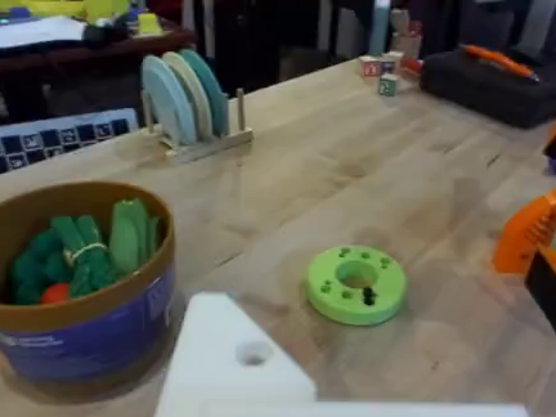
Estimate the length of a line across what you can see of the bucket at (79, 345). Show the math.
True size ≈ 15.4 cm
Edges: (59, 185), (59, 391)
Size in the image = 391 − 185 = 206 px
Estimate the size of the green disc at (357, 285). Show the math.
True size ≈ 8.5 cm
Edges: (306, 285), (406, 285)
Size in the image = 406 − 306 = 100 px
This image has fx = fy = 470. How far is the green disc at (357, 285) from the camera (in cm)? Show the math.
Depth = focal length × true size / size in the image = 470 × 8.5 / 100 = 40.0 cm
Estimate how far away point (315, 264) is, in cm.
42.0
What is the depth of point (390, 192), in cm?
56.8
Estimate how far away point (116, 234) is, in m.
0.32
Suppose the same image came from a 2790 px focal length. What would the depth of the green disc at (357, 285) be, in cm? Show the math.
Depth = focal length × true size / size in the image = 2790 × 8.5 / 100 = 237.2 cm
